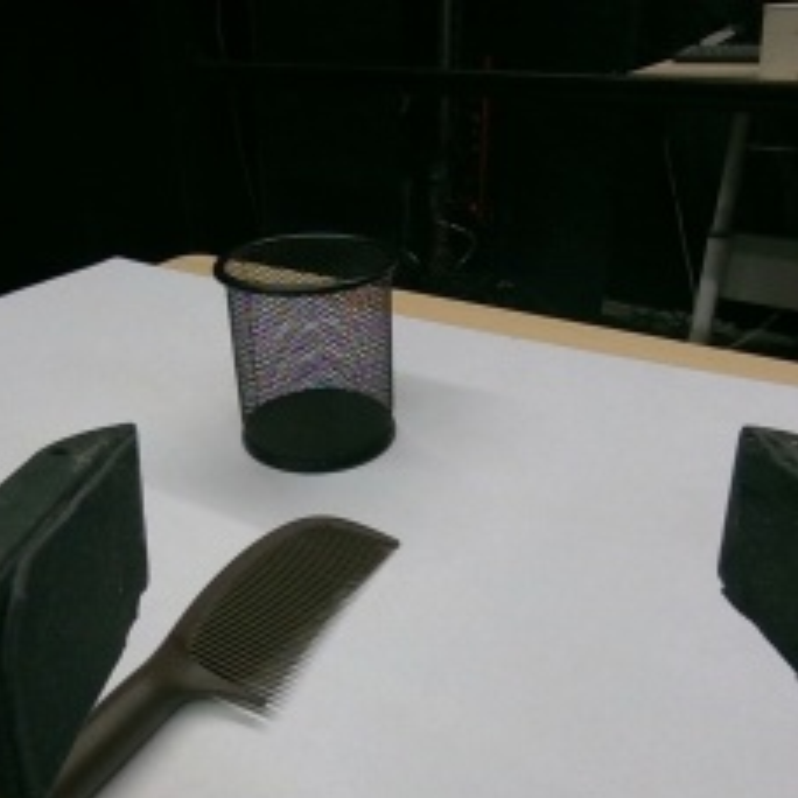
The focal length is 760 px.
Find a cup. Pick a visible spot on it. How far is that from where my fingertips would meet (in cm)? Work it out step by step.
Where the fingertips would meet: pixel (426, 463), depth ≈ 11.2 cm
Cup: pixel (309, 351), depth ≈ 35.0 cm
Ahead = object depth − fingertip depth = 35.0 − 11.2 = 23.8 cm
Right of the fingertips ≈ -3.5 cm
Down from the fingertips ≈ -3.7 cm
Distance = √(ahead² + right² + down²) = √(23.8² + (-3.5)² + (-3.7)²) = 24.3 cm
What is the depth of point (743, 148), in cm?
146.7
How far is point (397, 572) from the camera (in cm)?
31.3
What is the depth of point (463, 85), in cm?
118.3
